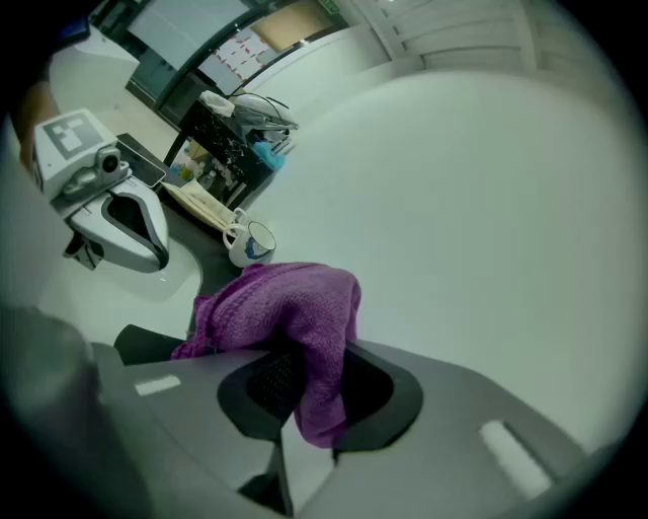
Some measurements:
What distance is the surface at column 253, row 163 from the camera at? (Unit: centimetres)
About 62.3 centimetres
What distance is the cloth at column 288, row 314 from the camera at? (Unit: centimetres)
About 8.0 centimetres
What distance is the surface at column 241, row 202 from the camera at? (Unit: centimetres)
About 77.9 centimetres
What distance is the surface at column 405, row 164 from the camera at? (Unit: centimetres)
About 23.0 centimetres
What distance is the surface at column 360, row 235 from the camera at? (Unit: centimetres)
About 21.5 centimetres
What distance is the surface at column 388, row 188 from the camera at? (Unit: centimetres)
About 22.8 centimetres
